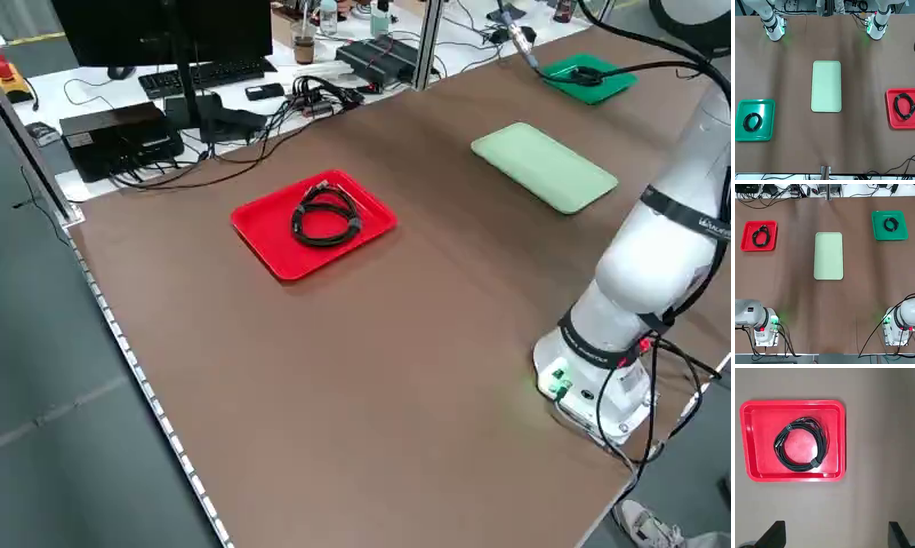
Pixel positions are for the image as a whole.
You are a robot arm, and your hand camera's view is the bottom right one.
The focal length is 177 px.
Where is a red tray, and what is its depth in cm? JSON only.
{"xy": [756, 471], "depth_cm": 60.9}
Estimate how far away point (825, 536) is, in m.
0.67
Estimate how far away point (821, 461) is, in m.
0.59
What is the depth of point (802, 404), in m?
0.55
